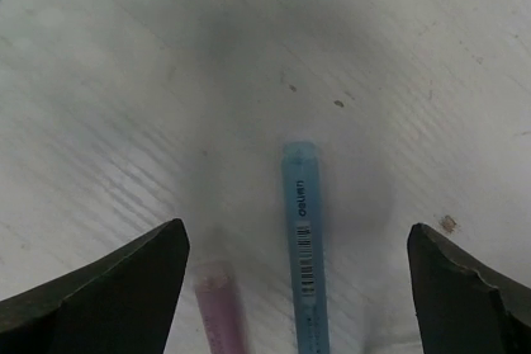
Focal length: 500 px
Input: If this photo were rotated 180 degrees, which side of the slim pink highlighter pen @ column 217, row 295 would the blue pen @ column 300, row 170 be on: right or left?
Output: left
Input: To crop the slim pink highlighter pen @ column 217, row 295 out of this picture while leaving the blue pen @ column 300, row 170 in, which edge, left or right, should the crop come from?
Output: left
